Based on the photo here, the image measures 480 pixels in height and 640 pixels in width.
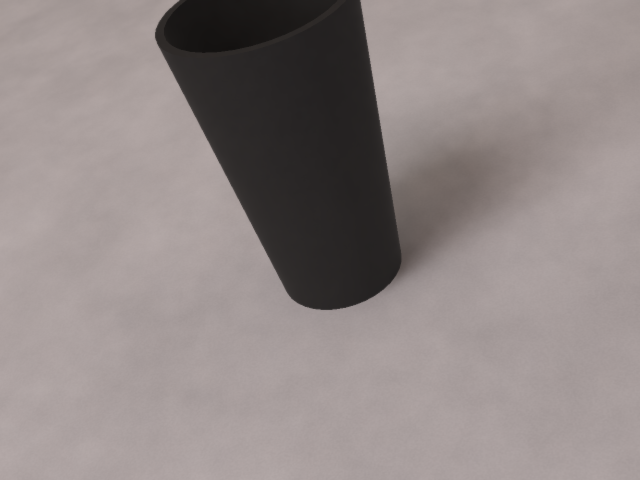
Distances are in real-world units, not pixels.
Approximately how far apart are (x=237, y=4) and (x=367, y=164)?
0.238 ft

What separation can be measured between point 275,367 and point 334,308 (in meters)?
0.03

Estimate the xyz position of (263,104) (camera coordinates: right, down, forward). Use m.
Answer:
(-0.017, -0.041, 0.293)

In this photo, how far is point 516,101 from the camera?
0.43 metres

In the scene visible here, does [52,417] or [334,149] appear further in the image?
[52,417]

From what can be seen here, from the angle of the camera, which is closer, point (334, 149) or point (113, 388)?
point (334, 149)

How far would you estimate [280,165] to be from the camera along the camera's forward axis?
30.9 cm

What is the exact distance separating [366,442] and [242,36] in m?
0.14

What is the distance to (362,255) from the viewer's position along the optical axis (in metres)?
0.34

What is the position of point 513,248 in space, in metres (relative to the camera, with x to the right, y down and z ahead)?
(0.070, 0.003, 0.354)

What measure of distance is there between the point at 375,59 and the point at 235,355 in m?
0.21

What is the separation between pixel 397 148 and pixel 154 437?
0.560ft

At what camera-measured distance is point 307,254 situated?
33.6cm

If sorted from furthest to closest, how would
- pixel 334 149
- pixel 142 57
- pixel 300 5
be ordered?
pixel 142 57 → pixel 300 5 → pixel 334 149

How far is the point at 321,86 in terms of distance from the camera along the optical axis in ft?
0.96

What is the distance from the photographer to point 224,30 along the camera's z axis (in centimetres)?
33.7

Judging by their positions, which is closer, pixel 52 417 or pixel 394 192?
pixel 52 417

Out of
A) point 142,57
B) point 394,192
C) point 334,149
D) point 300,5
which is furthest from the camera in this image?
point 142,57

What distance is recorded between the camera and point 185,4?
324 millimetres

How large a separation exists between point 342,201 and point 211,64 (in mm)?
66

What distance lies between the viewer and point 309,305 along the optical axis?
1.173ft

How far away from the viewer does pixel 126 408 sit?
1.125ft

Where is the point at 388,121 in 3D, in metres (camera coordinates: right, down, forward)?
(0.031, -0.054, 0.446)
